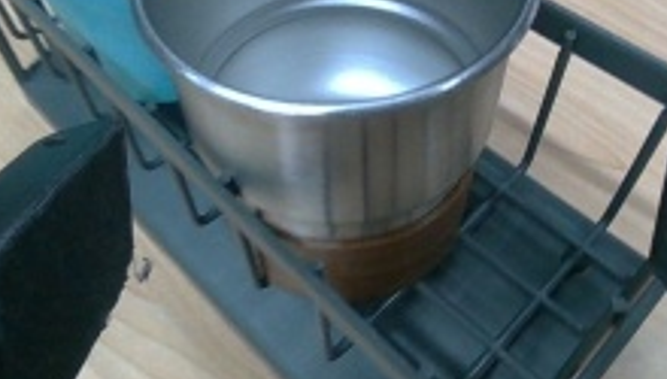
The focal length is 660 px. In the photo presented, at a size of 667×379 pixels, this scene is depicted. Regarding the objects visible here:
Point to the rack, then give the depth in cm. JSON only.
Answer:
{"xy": [474, 322], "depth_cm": 18.2}

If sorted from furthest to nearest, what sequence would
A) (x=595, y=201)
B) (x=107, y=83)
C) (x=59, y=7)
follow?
(x=595, y=201) > (x=59, y=7) > (x=107, y=83)

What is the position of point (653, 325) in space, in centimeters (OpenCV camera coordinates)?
(10.2, 4.3, 21.6)

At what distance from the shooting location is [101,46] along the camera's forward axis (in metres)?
0.190

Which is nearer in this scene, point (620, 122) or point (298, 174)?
point (298, 174)

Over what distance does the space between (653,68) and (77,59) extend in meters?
0.132

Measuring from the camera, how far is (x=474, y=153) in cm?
13.9

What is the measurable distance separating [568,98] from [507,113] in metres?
0.027

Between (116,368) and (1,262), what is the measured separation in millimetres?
165

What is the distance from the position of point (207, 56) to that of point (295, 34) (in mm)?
23

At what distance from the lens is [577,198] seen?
0.242 metres

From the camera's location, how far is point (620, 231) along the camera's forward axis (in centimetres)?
23.3

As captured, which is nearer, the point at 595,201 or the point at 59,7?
the point at 59,7

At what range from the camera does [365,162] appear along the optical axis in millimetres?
116

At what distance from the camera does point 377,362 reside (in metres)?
0.114

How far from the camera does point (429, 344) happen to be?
0.181 m

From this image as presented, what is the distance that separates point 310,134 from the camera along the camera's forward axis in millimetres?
108

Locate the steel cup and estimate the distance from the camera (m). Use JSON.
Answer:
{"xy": [344, 50], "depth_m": 0.161}

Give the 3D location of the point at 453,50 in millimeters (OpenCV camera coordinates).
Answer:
(29, -34, 157)
